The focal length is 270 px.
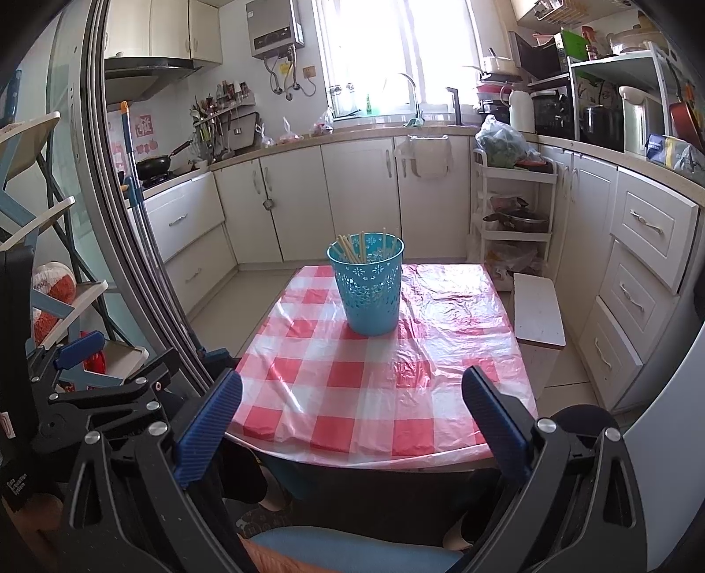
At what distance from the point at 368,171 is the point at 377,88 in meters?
0.823

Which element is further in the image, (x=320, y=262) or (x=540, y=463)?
(x=320, y=262)

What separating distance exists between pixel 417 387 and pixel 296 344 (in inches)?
9.56

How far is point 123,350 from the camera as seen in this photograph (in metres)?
0.415

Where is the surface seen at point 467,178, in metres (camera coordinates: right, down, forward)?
(0.566, -0.572, 1.157)

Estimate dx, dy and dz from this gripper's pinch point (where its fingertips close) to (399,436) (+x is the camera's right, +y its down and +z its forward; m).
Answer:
(0.062, 0.150, 0.190)

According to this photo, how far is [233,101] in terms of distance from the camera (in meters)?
1.455

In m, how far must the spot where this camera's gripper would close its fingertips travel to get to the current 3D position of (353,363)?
0.330

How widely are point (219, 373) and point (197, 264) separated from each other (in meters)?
0.829

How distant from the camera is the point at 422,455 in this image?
11.27 inches

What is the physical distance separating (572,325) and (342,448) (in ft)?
3.507

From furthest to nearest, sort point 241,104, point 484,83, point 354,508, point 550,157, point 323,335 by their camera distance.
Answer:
point 241,104 > point 484,83 > point 550,157 > point 354,508 > point 323,335

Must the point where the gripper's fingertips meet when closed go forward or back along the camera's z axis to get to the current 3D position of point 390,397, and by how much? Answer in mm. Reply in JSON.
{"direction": "forward", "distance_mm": 250}

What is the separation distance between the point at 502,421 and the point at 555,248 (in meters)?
1.269

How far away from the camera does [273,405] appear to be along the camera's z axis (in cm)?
38.5

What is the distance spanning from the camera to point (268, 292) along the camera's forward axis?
60.59 inches

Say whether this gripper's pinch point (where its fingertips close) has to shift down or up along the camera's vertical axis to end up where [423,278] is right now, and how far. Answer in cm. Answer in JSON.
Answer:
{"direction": "up", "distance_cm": 7.7}

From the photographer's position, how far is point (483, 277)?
609 millimetres

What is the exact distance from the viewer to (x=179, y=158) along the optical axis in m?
1.619

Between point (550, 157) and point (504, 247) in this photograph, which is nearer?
point (550, 157)

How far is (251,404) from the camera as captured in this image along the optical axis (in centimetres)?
38.8

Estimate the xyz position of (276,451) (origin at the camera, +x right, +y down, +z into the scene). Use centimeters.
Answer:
(-10.6, 21.8, 32.3)

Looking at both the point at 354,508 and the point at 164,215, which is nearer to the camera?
the point at 354,508

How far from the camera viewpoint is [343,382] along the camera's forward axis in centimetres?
41.6

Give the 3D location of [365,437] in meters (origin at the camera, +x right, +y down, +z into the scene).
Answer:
(0.018, 0.190, 0.326)

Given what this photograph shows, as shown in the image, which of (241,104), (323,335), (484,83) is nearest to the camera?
(323,335)

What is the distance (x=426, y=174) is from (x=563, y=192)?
0.629 metres
